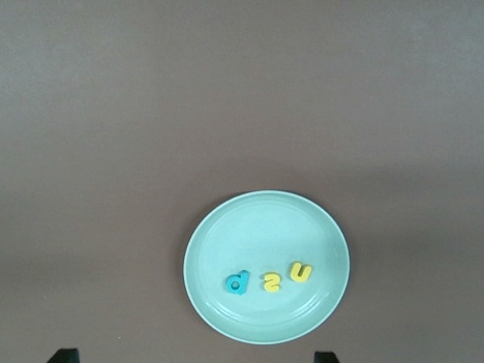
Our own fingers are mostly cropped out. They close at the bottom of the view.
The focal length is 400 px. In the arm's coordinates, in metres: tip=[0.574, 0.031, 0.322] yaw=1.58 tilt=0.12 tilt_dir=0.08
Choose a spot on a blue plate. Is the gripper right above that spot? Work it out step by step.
Blue plate: at (248, 244)
Where the gripper would land: (212, 200)
Offset right in the picture: about 0.044 m
Offset up in the picture: about -0.054 m
Picture right, in the arm's axes = (cos(yaw), sin(yaw)) = (cos(1.58), sin(1.58)) = (-0.009, 1.000)
Picture up, in the arm's axes = (-sin(yaw), cos(yaw)) = (-1.000, -0.009)
Move = offset right * picture right + offset up * picture up = 0.044 * (-0.009, 1.000) + (-0.054) * (-1.000, -0.009) = (0.054, 0.044) m
New position = tip + move = (0.574, 0.031) + (0.054, 0.044) = (0.628, 0.075) m
Length of the move = sqrt(0.054^2 + 0.044^2) = 0.070 m
Lined up (within 0.02 m)? 0.070 >= 0.02, so no
